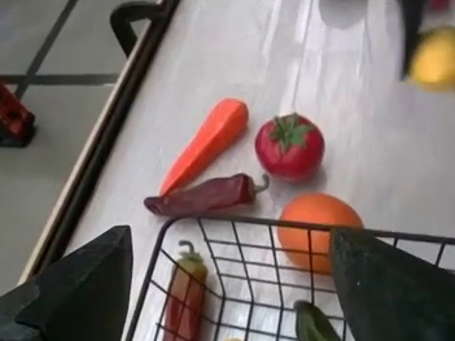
**Taking the red tomato near x=289, y=138 as the fixed target, in which direction, right or left, must the red pepper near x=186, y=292 travel within the frame?**
Right

**Is the orange near x=315, y=208 to the left or right of the gripper in the image?**
Right

**On screen, is the red pepper positioned down or up compared with the orange near x=315, y=208?**
Down

**With respect to the orange near x=315, y=208, does the red tomato near x=289, y=138 appear down or up in the frame?**
Up

